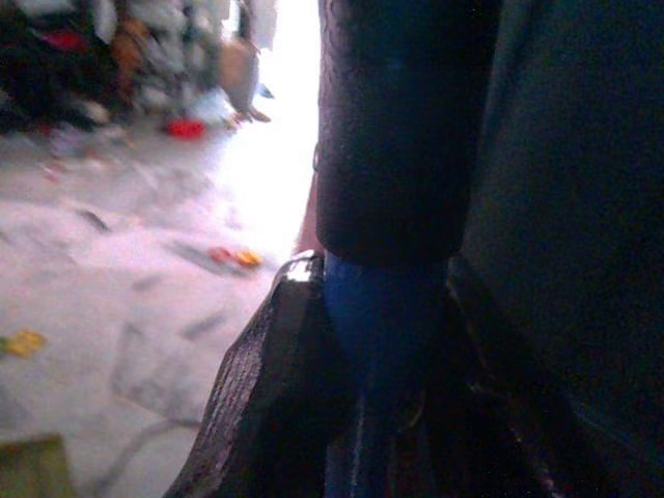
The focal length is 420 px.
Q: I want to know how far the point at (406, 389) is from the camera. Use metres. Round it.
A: 0.07 m
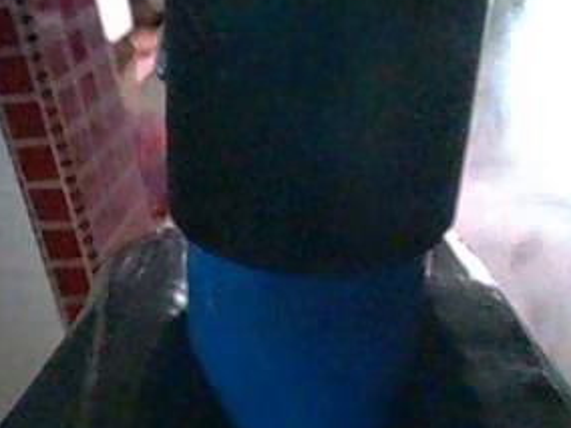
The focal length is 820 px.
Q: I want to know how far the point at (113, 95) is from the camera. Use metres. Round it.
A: 0.86 m
